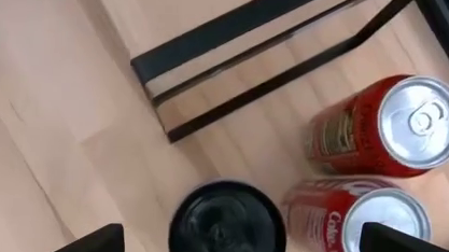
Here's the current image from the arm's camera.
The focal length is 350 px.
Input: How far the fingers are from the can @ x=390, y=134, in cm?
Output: 14.0 cm
